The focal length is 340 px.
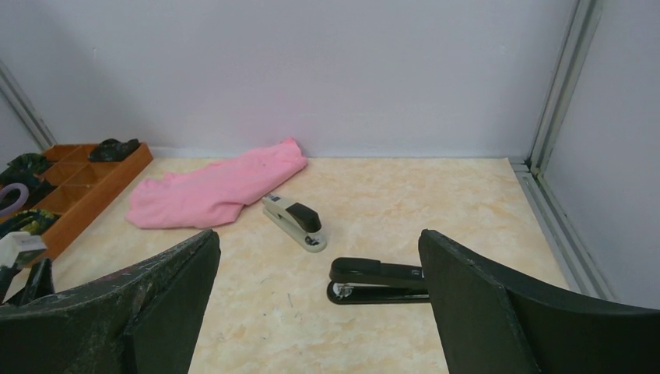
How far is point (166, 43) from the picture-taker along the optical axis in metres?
0.687

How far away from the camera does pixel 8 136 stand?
80.4 centimetres

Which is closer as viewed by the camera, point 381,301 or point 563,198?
point 381,301

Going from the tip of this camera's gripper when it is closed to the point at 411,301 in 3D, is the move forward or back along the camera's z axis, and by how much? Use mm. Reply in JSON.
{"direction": "forward", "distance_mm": 298}

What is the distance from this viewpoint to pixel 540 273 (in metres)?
0.467

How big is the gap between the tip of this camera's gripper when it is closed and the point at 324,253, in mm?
393

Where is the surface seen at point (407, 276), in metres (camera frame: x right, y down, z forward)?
(0.099, 0.112, 0.430)

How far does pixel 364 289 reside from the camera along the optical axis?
0.462 m

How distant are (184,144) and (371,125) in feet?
1.537

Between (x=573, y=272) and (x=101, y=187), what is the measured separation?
840 mm

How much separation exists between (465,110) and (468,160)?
0.102 meters

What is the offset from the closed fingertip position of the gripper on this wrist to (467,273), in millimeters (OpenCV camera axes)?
(45, 5, -49)

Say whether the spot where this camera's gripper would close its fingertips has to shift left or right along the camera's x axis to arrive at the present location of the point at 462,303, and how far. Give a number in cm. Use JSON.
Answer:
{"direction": "right", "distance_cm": 4.5}

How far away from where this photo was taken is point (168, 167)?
0.795 m

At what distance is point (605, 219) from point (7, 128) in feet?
4.074

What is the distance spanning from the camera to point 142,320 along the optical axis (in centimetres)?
8.5

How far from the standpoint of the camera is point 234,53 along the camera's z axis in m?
0.679

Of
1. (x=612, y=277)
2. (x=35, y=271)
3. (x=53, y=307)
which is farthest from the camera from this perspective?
(x=612, y=277)

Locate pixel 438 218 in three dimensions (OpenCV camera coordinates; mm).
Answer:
(184, 50, 572)

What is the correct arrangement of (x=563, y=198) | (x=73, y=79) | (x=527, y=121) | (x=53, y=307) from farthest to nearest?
(x=73, y=79)
(x=527, y=121)
(x=563, y=198)
(x=53, y=307)

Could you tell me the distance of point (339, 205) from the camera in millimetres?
623

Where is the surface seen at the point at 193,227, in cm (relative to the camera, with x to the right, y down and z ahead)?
(-24.9, 7.0, 61.0)

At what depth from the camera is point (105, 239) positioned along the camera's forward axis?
0.608 m

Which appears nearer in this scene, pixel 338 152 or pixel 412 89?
pixel 412 89

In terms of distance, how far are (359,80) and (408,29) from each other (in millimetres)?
129

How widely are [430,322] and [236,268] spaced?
295 millimetres

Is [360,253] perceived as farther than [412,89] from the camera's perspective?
No
